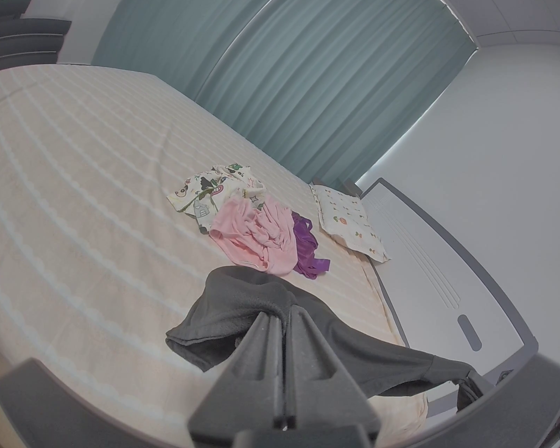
The distance between the lens and point <386, 96> is 126.4 cm.
The Euclidean distance from point <142, 189> to point <442, 132> measures 179.5 cm.
By my estimate, point <324, 259> is 57.7 cm from the camera.
Comparing how far point <156, 355> and point <333, 284> are from the camera, the farther is point <333, 284>.
In the depth comparison of point <442, 132> and point <142, 189>, the closer one is point <142, 189>.
The camera is separated from point <385, 183> by 127.6 cm.
The Euclidean distance from point <333, 284> to point <324, 259> measures 11.0 cm.
The Euclidean distance from point <385, 183> to point <386, 96> measures 84.0 cm.
